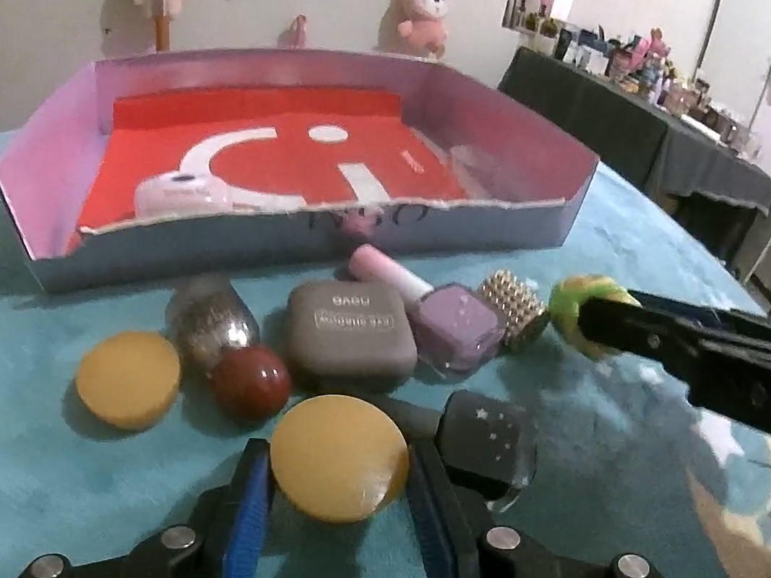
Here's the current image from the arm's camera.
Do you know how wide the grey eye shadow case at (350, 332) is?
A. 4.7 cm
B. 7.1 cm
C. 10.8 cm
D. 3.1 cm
A
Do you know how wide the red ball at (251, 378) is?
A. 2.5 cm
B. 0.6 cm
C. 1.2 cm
A
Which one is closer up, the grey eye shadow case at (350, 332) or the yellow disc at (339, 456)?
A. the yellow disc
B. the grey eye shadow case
A
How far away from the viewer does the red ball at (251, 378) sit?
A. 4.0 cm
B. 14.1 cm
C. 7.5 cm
B
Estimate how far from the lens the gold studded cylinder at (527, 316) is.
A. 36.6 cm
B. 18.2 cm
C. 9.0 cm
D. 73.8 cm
B
